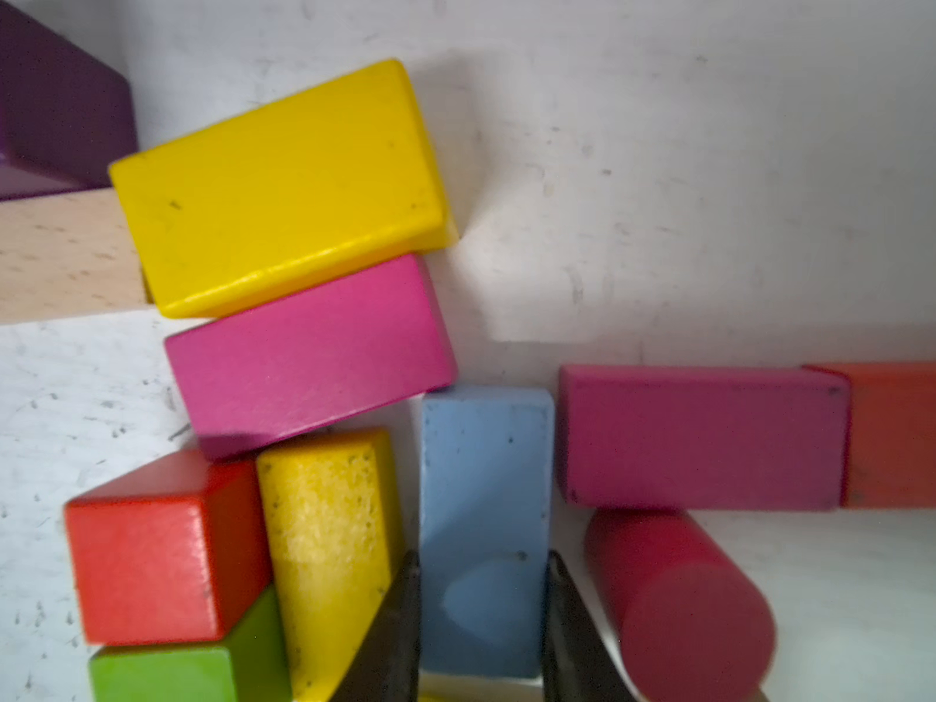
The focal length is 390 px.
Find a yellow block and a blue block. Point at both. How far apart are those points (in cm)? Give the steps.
Yellow block: at (302, 191), depth ≈ 7.2 cm
Blue block: at (485, 427), depth ≈ 8.5 cm
Offset across the image ≈ 5.4 cm
Depth offset = 8.5 - 7.2 = 1.3 cm
Total distance = sqrt(offset across the image^2 + depth offset^2) = sqrt(5.4^2 + 1.3^2) = 5.6 cm
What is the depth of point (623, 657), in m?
0.075
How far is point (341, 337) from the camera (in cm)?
8.5
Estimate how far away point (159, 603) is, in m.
0.078
